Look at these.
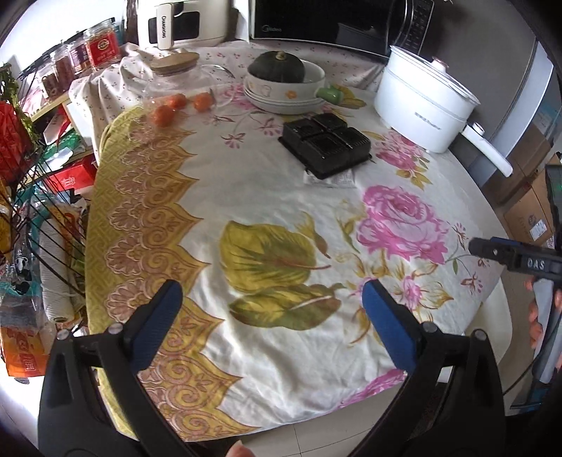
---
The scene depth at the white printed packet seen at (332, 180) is 29.2 cm.
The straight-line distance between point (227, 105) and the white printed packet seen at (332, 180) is 25.6 cm.
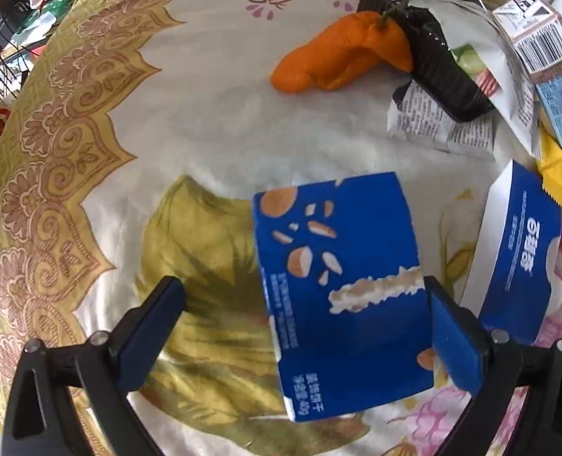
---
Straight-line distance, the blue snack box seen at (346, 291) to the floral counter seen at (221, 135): 9.4 cm.
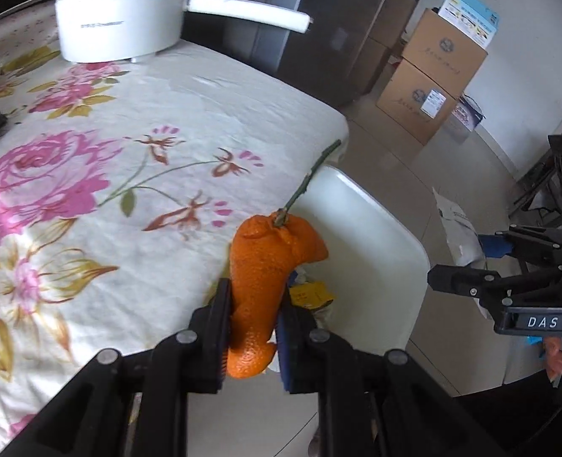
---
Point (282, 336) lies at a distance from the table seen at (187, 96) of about 28.4 cm.
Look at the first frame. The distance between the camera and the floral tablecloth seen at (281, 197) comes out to 27.1 cm.
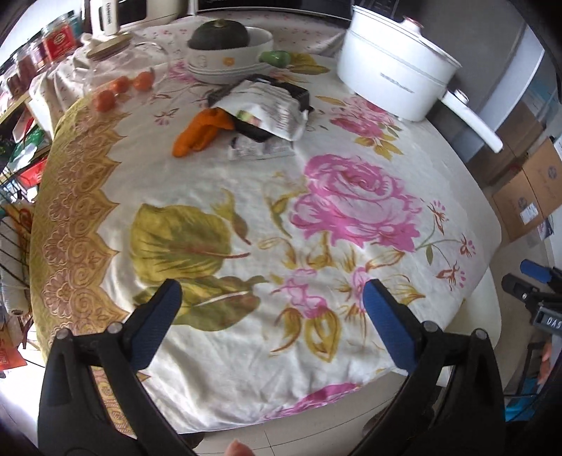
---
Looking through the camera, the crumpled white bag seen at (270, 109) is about 19.7 cm away.
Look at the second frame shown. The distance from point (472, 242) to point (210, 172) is 13.9 cm.
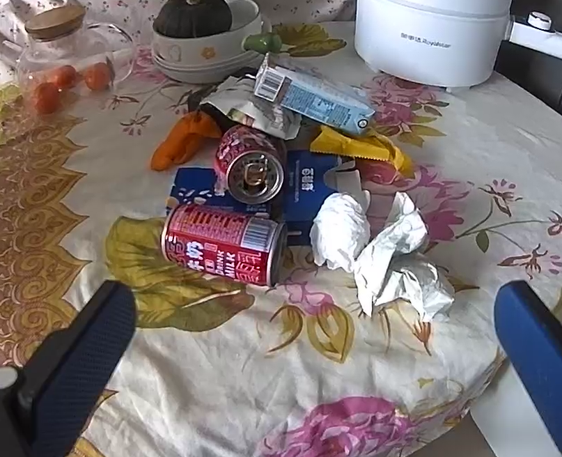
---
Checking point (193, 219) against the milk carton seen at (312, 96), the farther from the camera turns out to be the milk carton seen at (312, 96).
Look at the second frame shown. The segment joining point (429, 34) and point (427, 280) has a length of 12.4 cm.
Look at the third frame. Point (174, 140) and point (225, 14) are 26.3 cm apart.
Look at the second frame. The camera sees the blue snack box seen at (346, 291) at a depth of 9.1 cm.
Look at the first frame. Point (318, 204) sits 27.0 cm from the camera.
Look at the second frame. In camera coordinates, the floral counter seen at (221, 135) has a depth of 13.0 cm.
